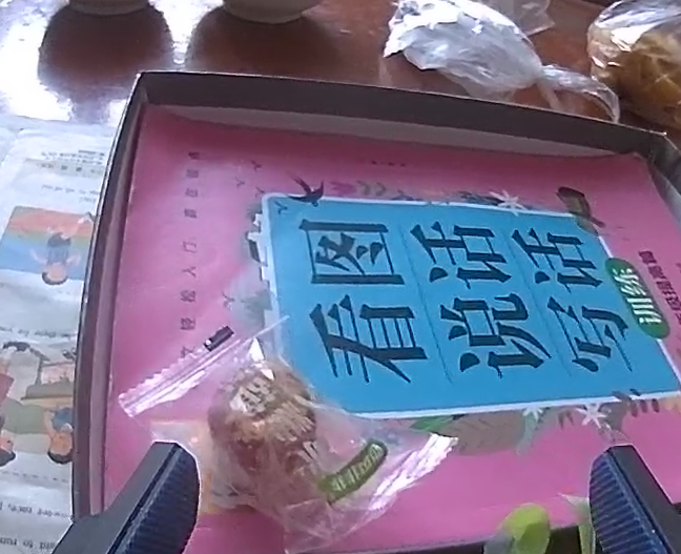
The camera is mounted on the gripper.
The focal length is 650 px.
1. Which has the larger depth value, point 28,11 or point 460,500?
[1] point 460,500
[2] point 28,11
2
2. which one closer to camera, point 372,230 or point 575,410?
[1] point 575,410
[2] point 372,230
1
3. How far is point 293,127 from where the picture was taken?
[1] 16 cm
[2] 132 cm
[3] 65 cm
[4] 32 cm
4
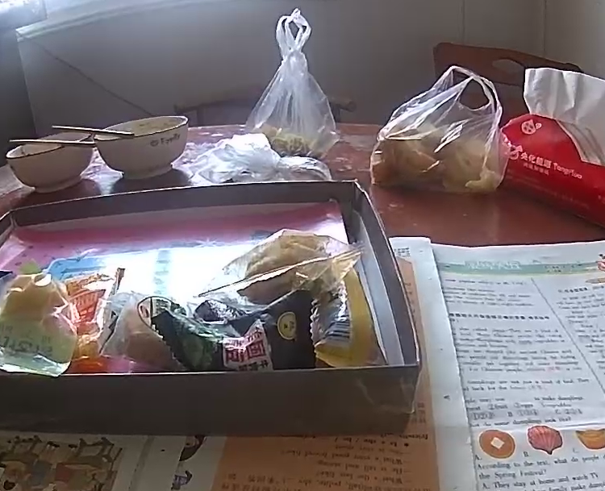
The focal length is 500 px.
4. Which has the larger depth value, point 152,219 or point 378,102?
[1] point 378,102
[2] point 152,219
1
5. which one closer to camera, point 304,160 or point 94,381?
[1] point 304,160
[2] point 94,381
2
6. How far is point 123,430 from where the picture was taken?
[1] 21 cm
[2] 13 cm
1
